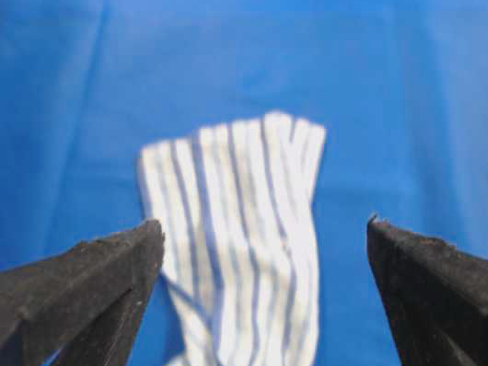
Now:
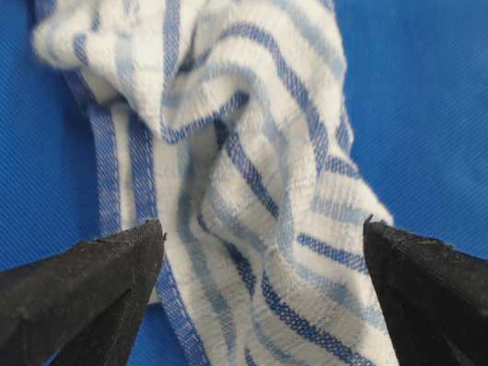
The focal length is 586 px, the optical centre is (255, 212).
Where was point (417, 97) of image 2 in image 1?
[329, 311]
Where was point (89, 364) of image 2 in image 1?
on the gripper
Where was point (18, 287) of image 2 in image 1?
on the gripper
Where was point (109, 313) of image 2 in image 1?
on the gripper
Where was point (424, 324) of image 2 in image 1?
on the gripper
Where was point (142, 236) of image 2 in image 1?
on the gripper
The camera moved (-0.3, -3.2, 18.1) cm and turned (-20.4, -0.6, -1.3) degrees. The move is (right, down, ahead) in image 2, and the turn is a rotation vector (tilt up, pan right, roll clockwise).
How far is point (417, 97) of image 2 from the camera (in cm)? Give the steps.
In image 1: (329, 311)
Lens distortion: small
With the camera's turn undone = (329, 311) rotated by (20.4, 0.6, 1.3) degrees = (336, 102)
Parallax in x = 336 - 417 = -81 px
Pixels from centre = 336 - 255 = 81 px
Depth = (focal length * move right - pixels from centre * move ahead) / parallax = (586 * (-0.3) - 81 * 18.1) / (-81) = (-175.8 - 1466.1) / (-81) = -1641.9 / (-81) = 20.3 cm
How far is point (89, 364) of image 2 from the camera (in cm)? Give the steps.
In image 1: it moves with the camera, so can't triangulate
Depth ≈ 13.0 cm
